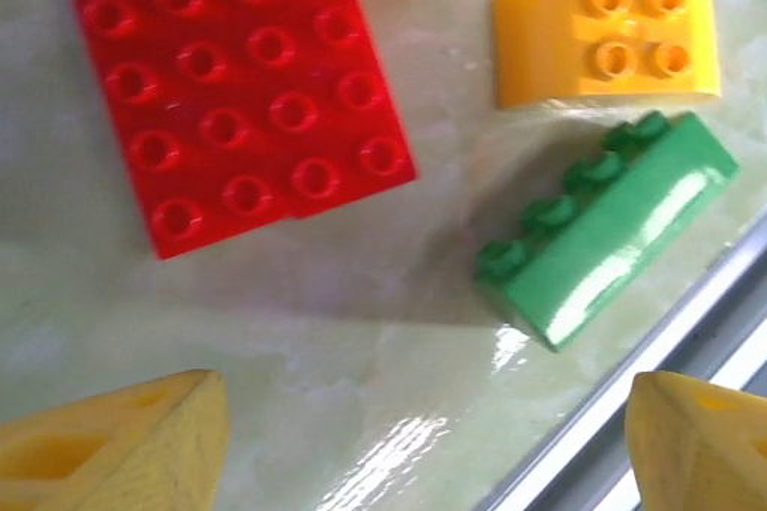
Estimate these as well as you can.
Reading the photo row by row from the top, which of the green brick at pixel [607, 230] or the yellow curved brick at pixel [607, 41] would you reach first?
(A) the green brick
(B) the yellow curved brick
(B) the yellow curved brick

A puck slides from the green brick at pixel [607, 230] horizontally toward the right border of the image. Will it go over the image's central vertical line?
(A) no
(B) yes
(A) no

Using clock directions with 12 straight ahead, is the yellow curved brick at pixel [607, 41] nearer 9 o'clock or 3 o'clock for someone behind the camera facing the same way?
(A) 3 o'clock
(B) 9 o'clock
(A) 3 o'clock

For someone facing the lens head-on, which arm, left or right, could reach the green brick at pixel [607, 230] without crossing their body?
(A) left
(B) right
(A) left

If the left side of the image is trimmed away right up to the gripper, is the yellow curved brick at pixel [607, 41] removed?
(A) yes
(B) no
(B) no

